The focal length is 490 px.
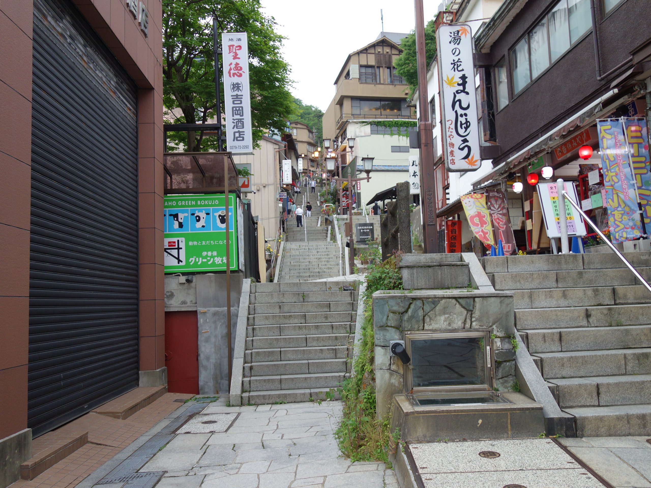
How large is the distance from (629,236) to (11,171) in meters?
9.13

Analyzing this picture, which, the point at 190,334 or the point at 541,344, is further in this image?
the point at 190,334

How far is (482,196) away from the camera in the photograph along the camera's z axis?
40.0 ft

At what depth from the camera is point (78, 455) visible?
5844 millimetres

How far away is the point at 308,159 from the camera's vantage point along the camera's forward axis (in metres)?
79.6

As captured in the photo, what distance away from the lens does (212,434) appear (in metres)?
6.80

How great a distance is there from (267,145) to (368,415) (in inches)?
1189

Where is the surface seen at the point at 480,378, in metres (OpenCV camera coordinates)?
(1.70, 1.47, 5.36)

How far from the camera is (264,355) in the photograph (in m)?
9.71

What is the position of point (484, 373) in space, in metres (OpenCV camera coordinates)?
(1.74, 1.42, 5.36)

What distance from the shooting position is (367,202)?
3997cm

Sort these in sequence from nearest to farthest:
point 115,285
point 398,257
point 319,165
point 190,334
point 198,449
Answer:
point 198,449
point 398,257
point 115,285
point 190,334
point 319,165

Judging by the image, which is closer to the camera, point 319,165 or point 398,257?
point 398,257

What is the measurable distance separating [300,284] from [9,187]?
717 centimetres

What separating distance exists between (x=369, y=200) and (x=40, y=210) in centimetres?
3570

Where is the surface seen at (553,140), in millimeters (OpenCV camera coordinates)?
(5106, -2313, 10945)

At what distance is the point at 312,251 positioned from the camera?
24703 mm

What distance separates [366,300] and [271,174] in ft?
90.4

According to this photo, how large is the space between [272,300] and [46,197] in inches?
225

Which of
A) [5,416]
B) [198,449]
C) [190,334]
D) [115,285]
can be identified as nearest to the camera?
[5,416]

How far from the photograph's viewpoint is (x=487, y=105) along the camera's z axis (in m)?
16.5

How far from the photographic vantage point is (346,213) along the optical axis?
40.8m

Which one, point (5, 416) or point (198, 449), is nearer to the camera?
point (5, 416)
